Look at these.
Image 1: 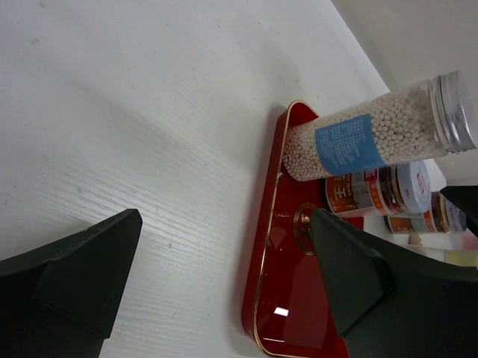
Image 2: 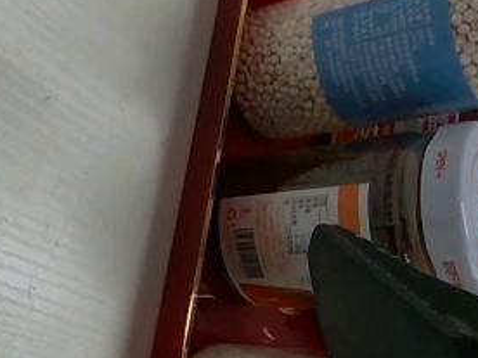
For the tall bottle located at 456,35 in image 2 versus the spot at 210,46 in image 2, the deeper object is the spot at 210,46 in image 2.
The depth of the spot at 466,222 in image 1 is 0.41 m.
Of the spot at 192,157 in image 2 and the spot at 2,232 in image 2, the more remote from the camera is the spot at 192,157 in image 2.
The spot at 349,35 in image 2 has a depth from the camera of 0.25 m.
